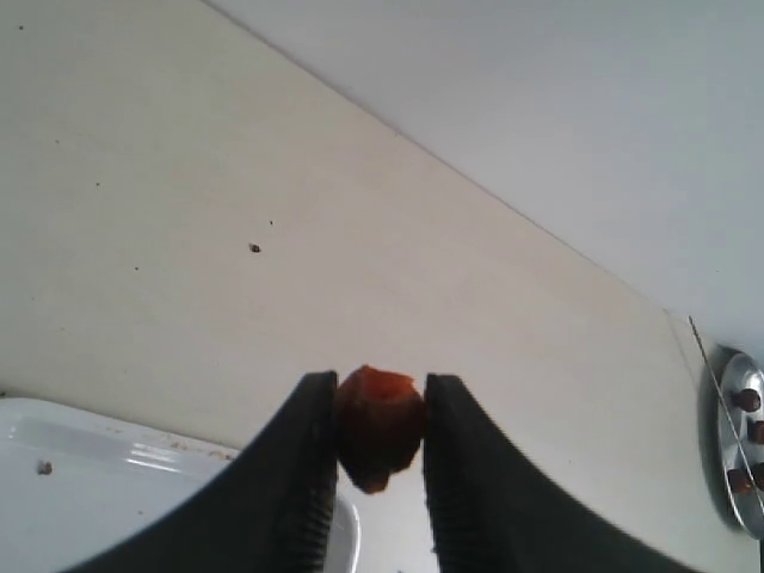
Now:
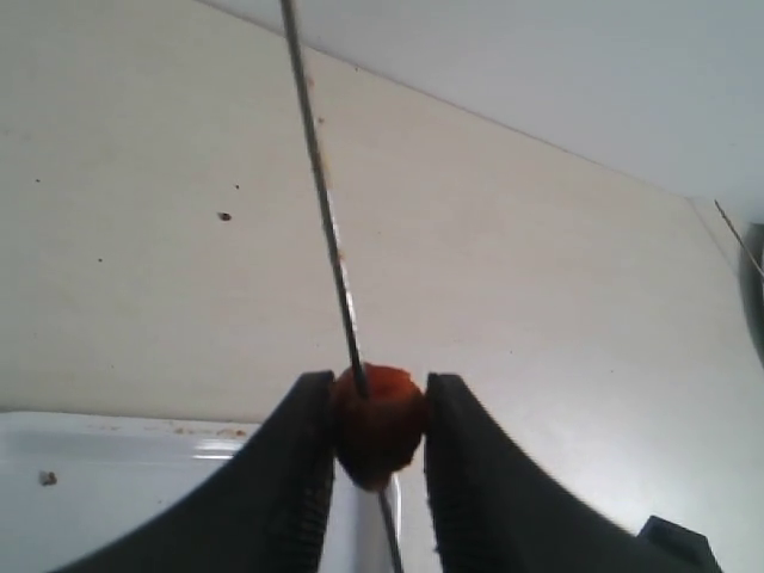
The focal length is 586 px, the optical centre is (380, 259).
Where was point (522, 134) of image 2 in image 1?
[529, 221]
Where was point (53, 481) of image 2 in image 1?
[48, 471]
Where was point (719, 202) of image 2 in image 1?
[693, 319]
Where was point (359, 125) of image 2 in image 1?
[389, 186]
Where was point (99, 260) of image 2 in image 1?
[136, 268]
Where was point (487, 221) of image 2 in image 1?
[485, 297]
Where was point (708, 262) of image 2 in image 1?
[674, 373]
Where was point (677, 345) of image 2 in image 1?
[634, 448]
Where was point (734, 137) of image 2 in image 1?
[719, 265]
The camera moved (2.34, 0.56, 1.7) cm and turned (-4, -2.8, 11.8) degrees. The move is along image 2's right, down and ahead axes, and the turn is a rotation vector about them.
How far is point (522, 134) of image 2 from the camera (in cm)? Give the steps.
Match in image 1: (529, 221)
Lens distortion: small
Without the rotation = (529, 221) rotated by (4, 2.8, -11.8) degrees = (546, 146)
Shift in x = 546 − 522 = 24 px
Pixels from centre = 546 − 380 = 166 px
Depth = (focal length × move right − pixels from centre × move ahead) ÷ shift = (586 × 2.34 − 166 × 1.7) ÷ 24 = (1371.24 − 282.2) ÷ 24 = 1089.04 ÷ 24 = 45.4 cm
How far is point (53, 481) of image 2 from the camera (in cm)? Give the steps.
Match in image 1: (48, 471)
Lens distortion: small
Without the rotation = (48, 471) rotated by (4, 2.8, -11.8) degrees = (136, 479)
Shift in x = 136 − 53 = 83 px
Pixels from centre = 136 − 380 = -244 px
Depth = (focal length × move right − pixels from centre × move ahead) ÷ shift = (586 × 2.34 − (-244) × 1.7) ÷ 83 = (1371.24 − (-414.8)) ÷ 83 = 1786.04 ÷ 83 = 21.5 cm
